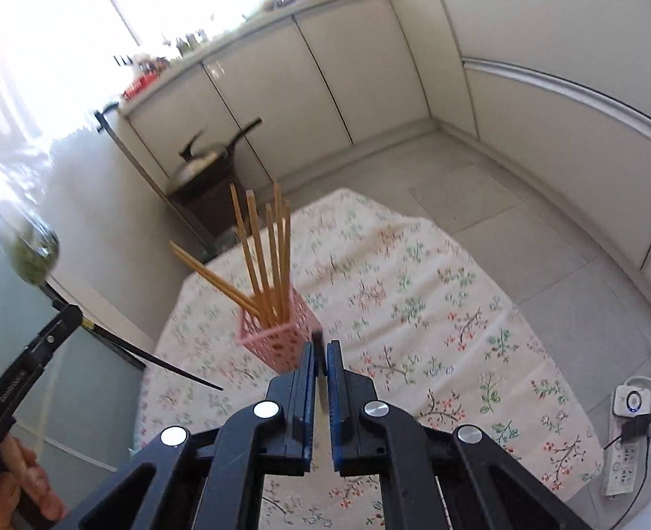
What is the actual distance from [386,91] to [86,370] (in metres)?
1.383

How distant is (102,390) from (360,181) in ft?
3.693

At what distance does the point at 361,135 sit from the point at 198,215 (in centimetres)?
77.8

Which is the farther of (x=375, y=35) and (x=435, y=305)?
(x=375, y=35)

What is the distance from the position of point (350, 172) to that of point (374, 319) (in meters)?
1.017

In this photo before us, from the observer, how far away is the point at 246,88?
1.012 metres

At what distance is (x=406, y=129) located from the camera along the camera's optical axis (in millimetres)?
1250

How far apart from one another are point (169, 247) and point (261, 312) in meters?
0.854

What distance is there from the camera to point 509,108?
2.113 feet

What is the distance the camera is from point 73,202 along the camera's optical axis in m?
0.590

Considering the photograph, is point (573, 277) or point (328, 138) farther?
point (328, 138)

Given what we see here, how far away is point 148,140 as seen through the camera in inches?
41.01

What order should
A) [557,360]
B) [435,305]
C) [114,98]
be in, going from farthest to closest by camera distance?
[114,98]
[557,360]
[435,305]

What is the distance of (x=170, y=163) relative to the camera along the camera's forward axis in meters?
1.131

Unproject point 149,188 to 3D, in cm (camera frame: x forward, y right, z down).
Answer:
(101.8, -70.0, -31.5)

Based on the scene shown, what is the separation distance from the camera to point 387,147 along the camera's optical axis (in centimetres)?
129.9

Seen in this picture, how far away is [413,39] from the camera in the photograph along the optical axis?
35.68 inches

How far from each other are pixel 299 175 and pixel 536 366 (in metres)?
1.242

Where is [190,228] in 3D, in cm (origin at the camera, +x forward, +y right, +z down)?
(100.1, -49.2, -13.7)

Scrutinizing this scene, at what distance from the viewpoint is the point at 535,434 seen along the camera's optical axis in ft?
0.666

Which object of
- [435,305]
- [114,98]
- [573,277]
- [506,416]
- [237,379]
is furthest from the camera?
[114,98]

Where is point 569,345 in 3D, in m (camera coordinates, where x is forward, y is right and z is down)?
(0.444, 0.506, 0.158)

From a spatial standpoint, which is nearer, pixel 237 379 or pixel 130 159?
pixel 237 379
